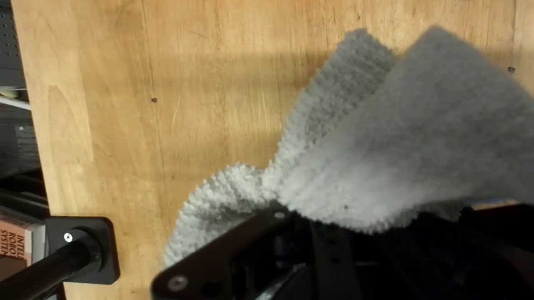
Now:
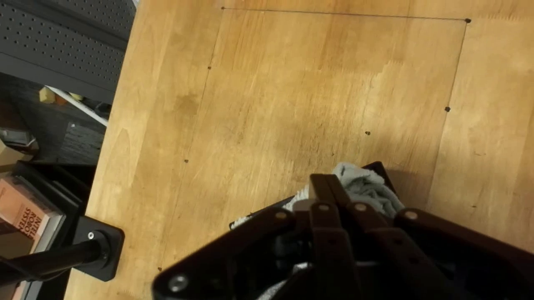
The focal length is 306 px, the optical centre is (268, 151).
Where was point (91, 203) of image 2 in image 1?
[53, 198]
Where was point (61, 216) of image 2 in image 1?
[45, 226]
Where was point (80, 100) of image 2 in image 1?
[15, 97]
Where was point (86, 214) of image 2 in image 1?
[52, 213]
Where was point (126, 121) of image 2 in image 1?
[50, 73]
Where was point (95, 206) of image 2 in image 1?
[59, 200]
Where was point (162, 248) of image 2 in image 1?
[165, 222]
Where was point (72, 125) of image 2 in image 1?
[20, 128]
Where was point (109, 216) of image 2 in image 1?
[82, 205]
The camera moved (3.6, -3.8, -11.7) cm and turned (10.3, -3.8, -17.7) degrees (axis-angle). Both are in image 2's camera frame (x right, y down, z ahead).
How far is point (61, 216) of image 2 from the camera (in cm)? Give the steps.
Same point in image 1: (45, 226)
Lens distortion: small
With the camera's turn undone = (45, 226) rotated by (-10.3, 3.8, 17.7) degrees = (46, 212)
Parallax in x = 46 − 61 = -15 px
Pixels from centre = 46 − 268 = -222 px
Depth = (focal length × move right − pixels from centre × move ahead) ÷ parallax = (306 × 3.6 − (-222) × (-11.7)) ÷ (-15) = (1101.6 − 2597.4) ÷ (-15) = -1495.8 ÷ (-15) = 99.7 cm
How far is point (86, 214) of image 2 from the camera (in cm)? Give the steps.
Same point in image 1: (52, 213)
Lens distortion: small
With the camera's turn undone = (52, 213) rotated by (-10.3, 3.8, 17.7) degrees = (58, 201)
Parallax in x = 58 − 86 = -28 px
Pixels from centre = 58 − 268 = -210 px
Depth = (focal length × move right − pixels from centre × move ahead) ÷ parallax = (306 × 3.6 − (-210) × (-11.7)) ÷ (-28) = (1101.6 − 2457) ÷ (-28) = -1355.4 ÷ (-28) = 48.4 cm
